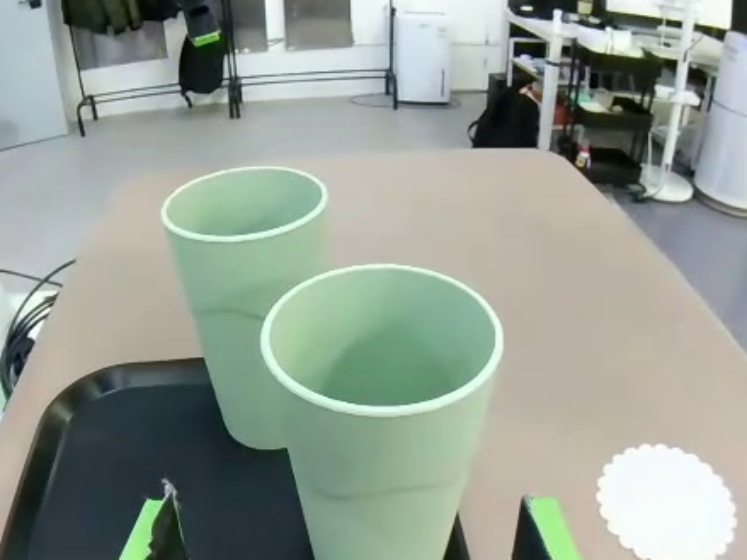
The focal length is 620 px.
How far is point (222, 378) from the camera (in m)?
0.350
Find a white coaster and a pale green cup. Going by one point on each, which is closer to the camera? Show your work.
White coaster: pixel (666, 506), depth ≈ 33.5 cm
Pale green cup: pixel (383, 353), depth ≈ 27.1 cm
Depths: 27.1 < 33.5
Answer: pale green cup
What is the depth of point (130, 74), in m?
3.600
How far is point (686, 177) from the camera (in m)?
2.845
